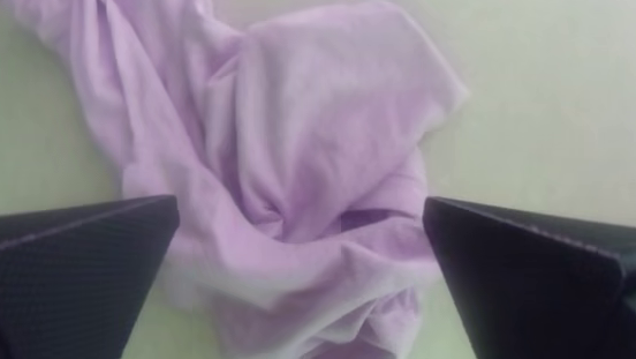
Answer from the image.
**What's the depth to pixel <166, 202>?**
0.098 m.

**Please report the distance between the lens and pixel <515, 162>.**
0.186 m.

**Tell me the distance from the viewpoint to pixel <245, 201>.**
0.190 m.

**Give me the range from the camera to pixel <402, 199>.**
0.180 m.

